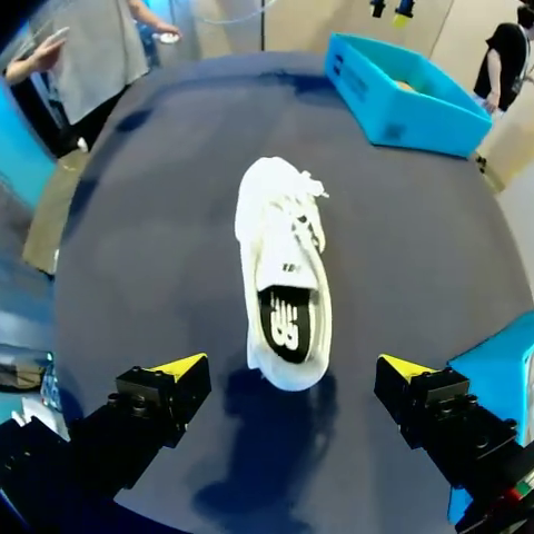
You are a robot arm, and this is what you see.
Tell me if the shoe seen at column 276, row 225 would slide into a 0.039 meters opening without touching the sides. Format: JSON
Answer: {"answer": false}
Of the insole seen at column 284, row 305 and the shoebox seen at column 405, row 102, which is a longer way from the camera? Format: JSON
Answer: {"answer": "shoebox"}
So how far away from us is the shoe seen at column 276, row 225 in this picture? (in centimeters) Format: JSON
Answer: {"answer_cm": 22.1}
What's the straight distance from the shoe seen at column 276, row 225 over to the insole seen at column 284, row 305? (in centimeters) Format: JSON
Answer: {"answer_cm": 8.4}
